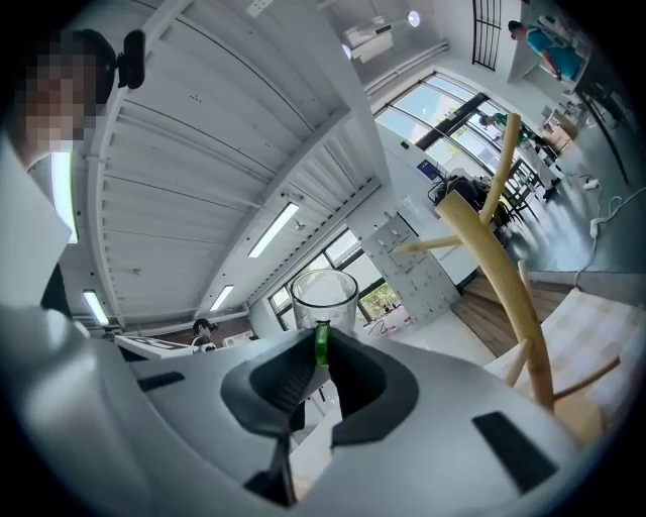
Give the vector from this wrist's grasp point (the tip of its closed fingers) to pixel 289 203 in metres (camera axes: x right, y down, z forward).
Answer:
(-0.422, -0.752, 1.851)

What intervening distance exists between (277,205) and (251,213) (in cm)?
47.1

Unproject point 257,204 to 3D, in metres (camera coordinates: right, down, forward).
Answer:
(-0.825, -0.667, 1.849)

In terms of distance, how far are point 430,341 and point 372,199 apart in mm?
2857

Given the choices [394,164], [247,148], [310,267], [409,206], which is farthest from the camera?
[310,267]

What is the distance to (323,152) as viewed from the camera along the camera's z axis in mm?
1954

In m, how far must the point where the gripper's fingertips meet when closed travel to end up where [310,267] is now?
4.044

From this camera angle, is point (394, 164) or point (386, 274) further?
point (394, 164)

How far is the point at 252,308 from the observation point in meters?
4.625

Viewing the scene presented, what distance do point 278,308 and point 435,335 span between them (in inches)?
157.50

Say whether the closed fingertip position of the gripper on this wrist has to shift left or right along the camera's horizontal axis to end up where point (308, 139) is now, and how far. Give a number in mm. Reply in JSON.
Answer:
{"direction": "left", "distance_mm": 152}

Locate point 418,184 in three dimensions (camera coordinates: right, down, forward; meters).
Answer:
(1.974, -1.452, 2.631)

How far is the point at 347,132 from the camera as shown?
6.007 feet

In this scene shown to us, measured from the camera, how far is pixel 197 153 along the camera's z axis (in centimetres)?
109.8

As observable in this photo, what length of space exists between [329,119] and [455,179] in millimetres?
2117

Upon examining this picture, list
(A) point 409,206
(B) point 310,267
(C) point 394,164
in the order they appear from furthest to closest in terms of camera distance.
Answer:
(B) point 310,267 → (C) point 394,164 → (A) point 409,206

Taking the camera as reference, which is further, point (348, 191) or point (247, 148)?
point (348, 191)

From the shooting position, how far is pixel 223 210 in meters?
1.838

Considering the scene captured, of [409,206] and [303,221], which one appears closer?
[409,206]

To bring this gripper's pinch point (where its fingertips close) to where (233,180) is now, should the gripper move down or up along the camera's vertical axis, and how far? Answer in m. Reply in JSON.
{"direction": "up", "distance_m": 0.968}

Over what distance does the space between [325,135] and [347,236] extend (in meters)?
2.429

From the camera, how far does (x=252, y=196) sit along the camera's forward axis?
194.4 cm

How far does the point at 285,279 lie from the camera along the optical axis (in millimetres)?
4325

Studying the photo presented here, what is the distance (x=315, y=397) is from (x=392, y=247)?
269.4cm

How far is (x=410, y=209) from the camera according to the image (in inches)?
92.66

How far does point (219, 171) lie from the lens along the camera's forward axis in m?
1.397

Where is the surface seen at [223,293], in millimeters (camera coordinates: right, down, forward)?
(-2063, 798, 2858)
